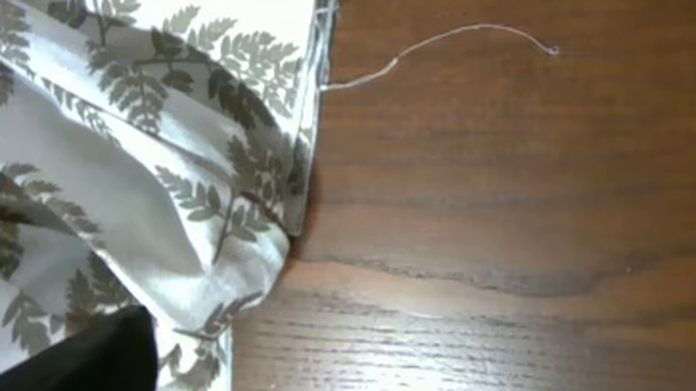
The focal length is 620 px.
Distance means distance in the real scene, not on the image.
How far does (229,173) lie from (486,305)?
0.384ft

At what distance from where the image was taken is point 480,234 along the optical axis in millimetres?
248

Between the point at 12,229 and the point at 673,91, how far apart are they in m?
0.299

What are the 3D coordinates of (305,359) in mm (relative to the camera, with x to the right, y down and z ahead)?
(-17, 71, 286)

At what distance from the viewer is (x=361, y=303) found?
0.272m

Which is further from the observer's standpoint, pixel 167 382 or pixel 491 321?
pixel 167 382

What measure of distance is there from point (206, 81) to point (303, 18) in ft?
0.170

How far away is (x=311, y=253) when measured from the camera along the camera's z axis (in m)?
0.277

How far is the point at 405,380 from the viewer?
27.0 cm

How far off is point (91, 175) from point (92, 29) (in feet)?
0.240

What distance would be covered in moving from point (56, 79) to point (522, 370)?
0.735 ft

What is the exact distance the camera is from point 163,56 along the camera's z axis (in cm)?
28.2

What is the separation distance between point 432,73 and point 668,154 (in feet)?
0.312

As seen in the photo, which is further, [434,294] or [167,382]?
[167,382]

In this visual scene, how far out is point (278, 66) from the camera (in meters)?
0.268

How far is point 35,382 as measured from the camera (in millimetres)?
77

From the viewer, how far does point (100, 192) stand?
0.270 metres

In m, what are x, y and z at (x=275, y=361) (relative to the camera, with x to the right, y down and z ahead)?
(-0.031, 0.073, 0.292)

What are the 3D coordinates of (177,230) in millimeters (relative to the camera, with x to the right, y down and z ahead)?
(-67, 14, 264)

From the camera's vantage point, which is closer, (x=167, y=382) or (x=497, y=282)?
(x=497, y=282)

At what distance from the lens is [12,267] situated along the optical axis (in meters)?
0.315
